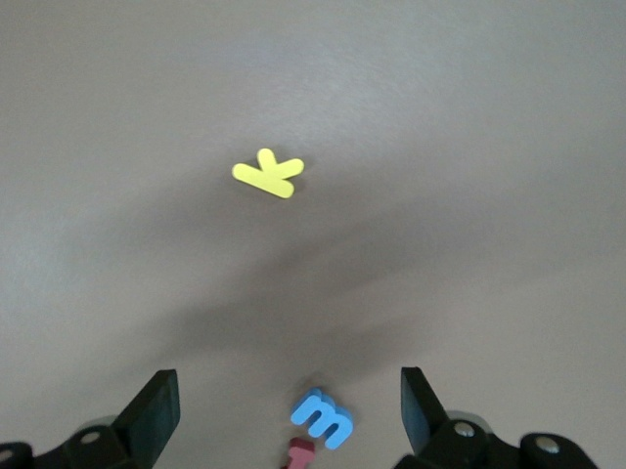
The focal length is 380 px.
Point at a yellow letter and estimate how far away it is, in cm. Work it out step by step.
Position in the image: (268, 174)
Edge pixels: (259, 188), (274, 153)
Span in the image = √((274 - 259)² + (188 - 153)²) = 38 px
Real span ≈ 2.0 cm
Distance from the camera = focal length · real span / span in the image = 380 · 2.0 / 38 = 20.0 cm
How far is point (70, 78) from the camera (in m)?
0.19
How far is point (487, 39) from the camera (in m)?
0.19
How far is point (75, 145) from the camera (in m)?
0.20
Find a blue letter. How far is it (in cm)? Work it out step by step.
Position in the image: (324, 418)
Edge pixels: (310, 435), (336, 403)
Span in the image = √((336 - 310)² + (435 - 403)²) = 41 px
Real span ≈ 2.5 cm
Distance from the camera = focal length · real span / span in the image = 380 · 2.5 / 41 = 23.2 cm
